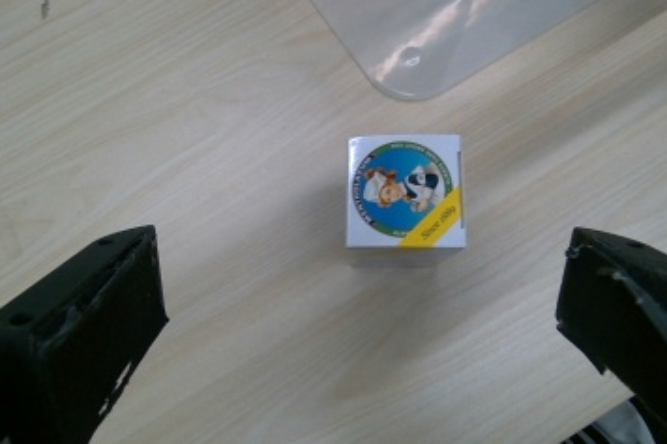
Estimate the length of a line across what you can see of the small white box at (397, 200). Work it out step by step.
Physical span ~ 4.2 cm
Endpoints: (349, 200), (461, 200)
Span in the image = 461 - 349 = 112 px
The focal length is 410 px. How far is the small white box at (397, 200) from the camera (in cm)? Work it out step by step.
Distance = focal length * physical span / span in the image = 410 * 4.2 / 112 = 15.4 cm
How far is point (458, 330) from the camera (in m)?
0.202
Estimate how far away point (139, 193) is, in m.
0.238
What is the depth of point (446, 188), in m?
0.152
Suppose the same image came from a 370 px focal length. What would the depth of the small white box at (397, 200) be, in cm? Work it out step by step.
Distance = focal length * physical span / span in the image = 370 * 4.2 / 112 = 13.9 cm
